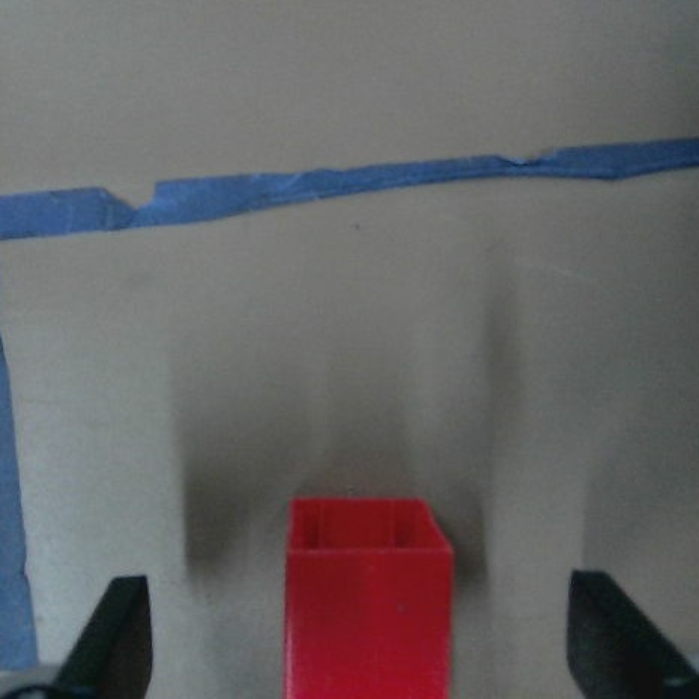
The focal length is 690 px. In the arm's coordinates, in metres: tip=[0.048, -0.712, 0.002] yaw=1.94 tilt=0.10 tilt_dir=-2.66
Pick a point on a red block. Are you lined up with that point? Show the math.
Red block: pixel (369, 594)
Going straight down, the gripper lands at: (356, 594)
Offset right in the image ≈ 0.001 m
Offset up in the image ≈ 0.011 m
Image right, in the arm's axes = (cos(yaw), sin(yaw)) = (cos(1.94), sin(1.94)) = (-0.361, 0.933)
Image up, in the arm's axes = (-sin(yaw), cos(yaw)) = (-0.933, -0.361)
Move = offset right · image right + offset up · image up = 0.001 · (-0.361, 0.933) + 0.011 · (-0.933, -0.361) = (-0.011, -0.003) m
Target = tip + move = (0.048, -0.712) + (-0.011, -0.003) = (0.037, -0.715) m
Length of the move = √((-0.011)² + (-0.003)²) = 0.011 m
Lined up (within 0.02 m)? 0.011 < 0.02, so yes
